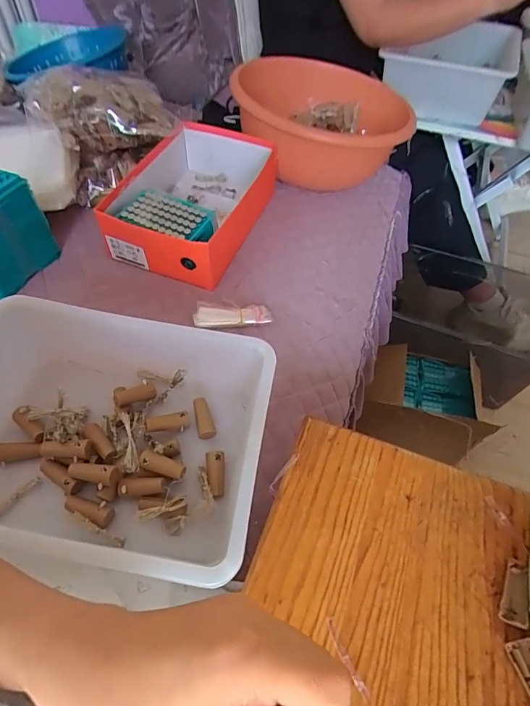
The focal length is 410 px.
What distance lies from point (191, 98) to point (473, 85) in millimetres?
621

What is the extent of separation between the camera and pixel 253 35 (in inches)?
37.81

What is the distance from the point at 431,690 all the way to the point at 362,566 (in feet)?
0.300

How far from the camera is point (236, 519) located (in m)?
0.371

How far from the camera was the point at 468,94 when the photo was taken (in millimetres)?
828

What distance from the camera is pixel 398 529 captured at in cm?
37.1

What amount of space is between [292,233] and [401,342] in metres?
0.415

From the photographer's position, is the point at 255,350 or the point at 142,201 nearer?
the point at 255,350

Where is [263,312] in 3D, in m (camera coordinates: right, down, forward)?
(-0.002, -0.061, 0.607)

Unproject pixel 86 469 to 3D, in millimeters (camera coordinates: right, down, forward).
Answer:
(-192, 126, 440)

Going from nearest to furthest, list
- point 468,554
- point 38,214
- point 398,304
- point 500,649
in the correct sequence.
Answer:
point 500,649 → point 468,554 → point 38,214 → point 398,304

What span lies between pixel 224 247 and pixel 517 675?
1.901 ft

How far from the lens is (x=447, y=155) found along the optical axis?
3.094 feet

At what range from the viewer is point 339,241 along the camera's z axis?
0.741 m

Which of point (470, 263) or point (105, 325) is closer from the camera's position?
point (105, 325)

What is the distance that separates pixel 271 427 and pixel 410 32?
77.9 centimetres

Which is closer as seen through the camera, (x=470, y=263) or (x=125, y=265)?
(x=125, y=265)

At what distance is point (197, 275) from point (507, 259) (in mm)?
1172

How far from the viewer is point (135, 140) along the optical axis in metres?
0.707

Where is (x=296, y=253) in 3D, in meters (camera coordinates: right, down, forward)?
(0.053, -0.169, 0.694)

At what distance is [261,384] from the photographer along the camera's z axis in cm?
44.6

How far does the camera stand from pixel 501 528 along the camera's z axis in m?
0.374

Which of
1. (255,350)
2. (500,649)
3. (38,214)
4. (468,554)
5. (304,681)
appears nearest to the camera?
(304,681)
